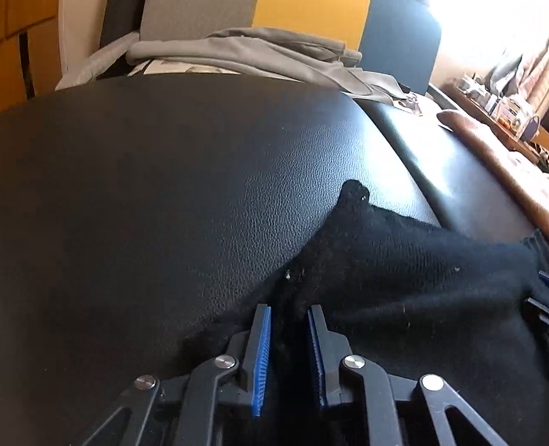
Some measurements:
distance from camera to the sweater @ (355,190) (centimeters) ... 21.3
distance from camera to the point at (265,253) (centimeters) ... 16.2
distance from camera to the point at (77,180) (centimeters) ... 17.6
distance from camera to the point at (300,292) (centimeters) ... 13.4
distance from camera to the point at (110,104) (centimeters) ... 26.5
